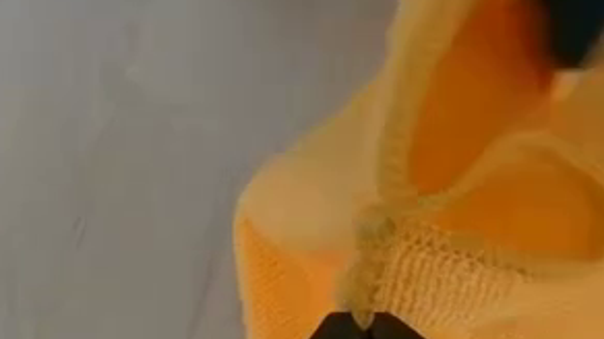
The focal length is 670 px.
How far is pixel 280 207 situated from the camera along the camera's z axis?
0.649 feet

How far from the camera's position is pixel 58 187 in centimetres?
21.0

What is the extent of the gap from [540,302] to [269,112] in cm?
9.9

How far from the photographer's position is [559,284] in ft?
0.632

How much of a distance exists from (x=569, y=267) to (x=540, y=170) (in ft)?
0.098

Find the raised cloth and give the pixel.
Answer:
[534,81]

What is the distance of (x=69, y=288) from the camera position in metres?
0.209

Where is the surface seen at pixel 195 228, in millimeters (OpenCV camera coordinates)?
(-33, 19, 208)

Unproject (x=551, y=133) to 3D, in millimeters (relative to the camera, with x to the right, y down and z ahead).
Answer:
(71, -10, 195)

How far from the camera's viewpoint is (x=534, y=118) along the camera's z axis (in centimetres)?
18.7

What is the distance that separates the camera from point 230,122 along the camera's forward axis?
0.210 m

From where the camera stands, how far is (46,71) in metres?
0.211

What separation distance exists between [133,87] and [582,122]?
5.33 inches

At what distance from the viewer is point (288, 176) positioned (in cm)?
20.3
